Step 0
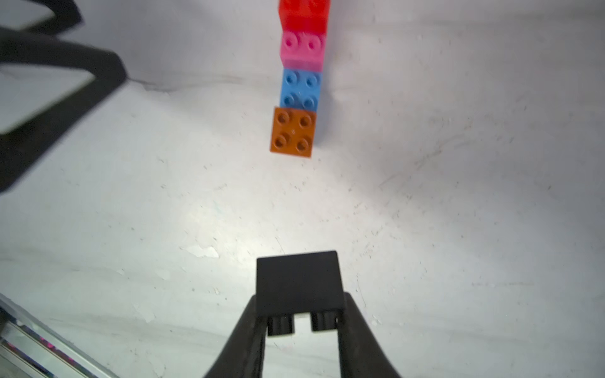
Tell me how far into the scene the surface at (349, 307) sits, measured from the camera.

about 82 mm

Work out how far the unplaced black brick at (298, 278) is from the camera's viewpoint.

about 83 mm

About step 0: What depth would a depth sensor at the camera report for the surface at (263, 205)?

about 204 mm

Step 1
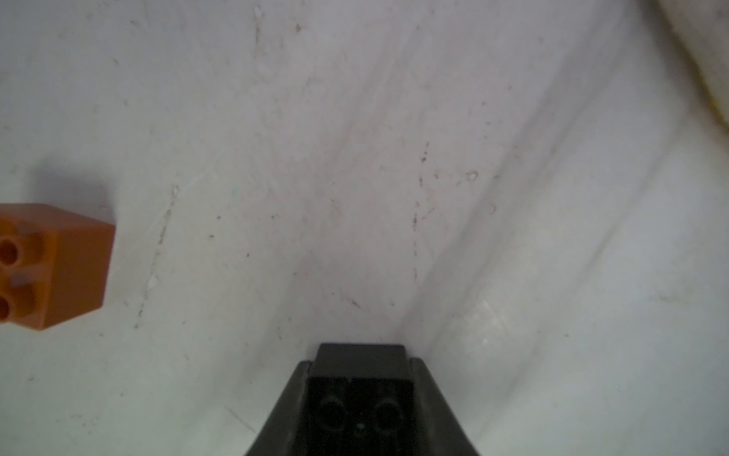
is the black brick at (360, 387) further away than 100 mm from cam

no

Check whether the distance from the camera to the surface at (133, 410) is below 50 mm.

no

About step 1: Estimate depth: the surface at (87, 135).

about 96 mm

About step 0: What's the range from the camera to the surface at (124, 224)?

about 214 mm

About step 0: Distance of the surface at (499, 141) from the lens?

about 185 mm

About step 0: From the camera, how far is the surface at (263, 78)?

about 193 mm

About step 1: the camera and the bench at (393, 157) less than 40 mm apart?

no

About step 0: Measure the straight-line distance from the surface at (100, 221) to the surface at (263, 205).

about 170 mm

